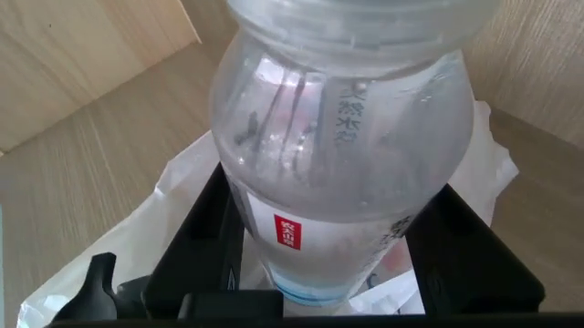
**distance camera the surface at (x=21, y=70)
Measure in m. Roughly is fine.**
0.37 metres

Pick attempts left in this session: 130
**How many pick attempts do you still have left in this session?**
130 pick attempts

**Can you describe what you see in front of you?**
A clear plastic bottle with a white label and a small red logo is between your black gripper fingers, with a crumpled white bag and wood-grain panels behind it.

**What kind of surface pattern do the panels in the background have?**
Wood grain

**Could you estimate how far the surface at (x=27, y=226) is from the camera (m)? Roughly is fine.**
0.32 metres

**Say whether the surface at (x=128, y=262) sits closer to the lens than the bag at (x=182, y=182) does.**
yes

